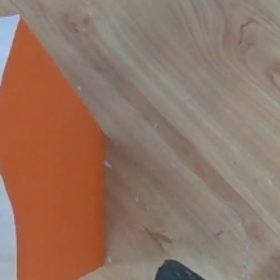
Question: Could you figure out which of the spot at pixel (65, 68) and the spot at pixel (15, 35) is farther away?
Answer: spot at pixel (65, 68)

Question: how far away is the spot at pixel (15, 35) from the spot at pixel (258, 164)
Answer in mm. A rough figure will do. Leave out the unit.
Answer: 286

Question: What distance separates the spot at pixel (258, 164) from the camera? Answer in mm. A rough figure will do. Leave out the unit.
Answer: 460

